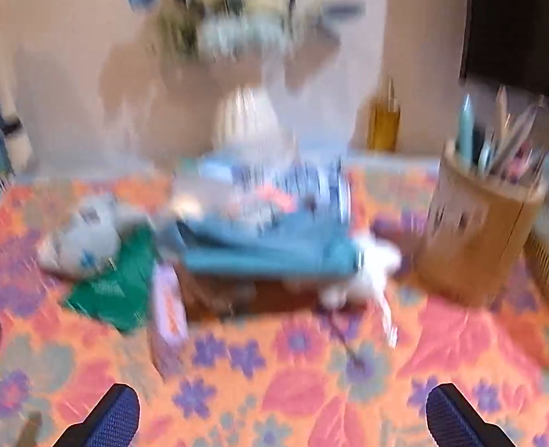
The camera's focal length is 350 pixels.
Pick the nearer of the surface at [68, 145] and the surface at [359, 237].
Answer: Of the surface at [68, 145] and the surface at [359, 237], the one in front from the camera's view is the surface at [359, 237].
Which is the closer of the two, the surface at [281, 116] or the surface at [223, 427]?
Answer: Between the surface at [223, 427] and the surface at [281, 116], the nearer to the camera turns out to be the surface at [223, 427].
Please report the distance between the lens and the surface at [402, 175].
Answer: Seen from the camera, the surface at [402, 175] lies at a depth of 47.8cm.
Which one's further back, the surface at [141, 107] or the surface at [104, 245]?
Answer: Between the surface at [141, 107] and the surface at [104, 245], the one lying at greater depth is the surface at [141, 107].
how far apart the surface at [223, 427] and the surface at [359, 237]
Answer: The distance from the surface at [223, 427] to the surface at [359, 237] is 19.4cm.
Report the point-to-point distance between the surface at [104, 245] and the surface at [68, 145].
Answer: Going straight from the surface at [104, 245] to the surface at [68, 145] covers 38.0cm.
